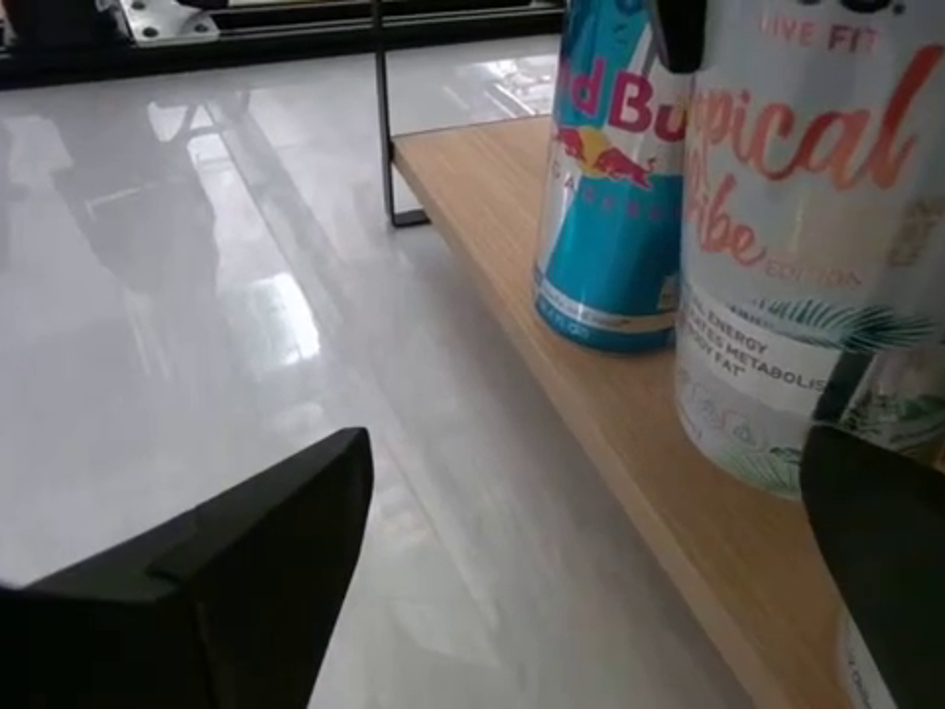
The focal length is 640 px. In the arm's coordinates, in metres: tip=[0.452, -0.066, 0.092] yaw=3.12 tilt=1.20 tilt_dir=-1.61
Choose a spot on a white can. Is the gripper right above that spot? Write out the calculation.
White can: pixel (829, 235)
Where the gripper would land: (552, 676)
Offset right in the image ~ 0.028 m
Offset up in the image ~ 0.007 m
Image right, in the arm's axes = (cos(yaw), sin(yaw)) = (cos(3.12), sin(3.12)) = (-1.000, 0.022)
Image up, in the arm's axes = (-sin(yaw), cos(yaw)) = (-0.022, -1.000)
Move = offset right * image right + offset up * image up = 0.028 * (-1.000, 0.022) + 0.007 * (-0.022, -1.000) = (-0.028, -0.006) m
Goal = tip + move = (0.452, -0.066) + (-0.028, -0.006) = (0.424, -0.072) m
Length of the move = sqrt((-0.028)**2 + (-0.006)**2) = 0.029 m
Lined up (within 0.02 m)? 0.029 >= 0.02, so no
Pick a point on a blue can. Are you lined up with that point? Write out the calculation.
Blue can: pixel (617, 168)
Where the gripper would land: (552, 676)
Offset right in the image ~ 0.009 m
Offset up in the image ~ 0.075 m
Image right, in the arm's axes = (cos(yaw), sin(yaw)) = (cos(3.12), sin(3.12)) = (-1.000, 0.022)
Image up, in the arm's axes = (-sin(yaw), cos(yaw)) = (-0.022, -1.000)
Move = offset right * image right + offset up * image up = 0.009 * (-1.000, 0.022) + 0.075 * (-0.022, -1.000) = (-0.011, -0.075) m
Goal = tip + move = (0.452, -0.066) + (-0.011, -0.075) = (0.441, -0.141) m
Length of the move = sqrt((-0.011)**2 + (-0.075)**2) = 0.076 m
Lined up (within 0.02 m)? 0.076 >= 0.02, so no
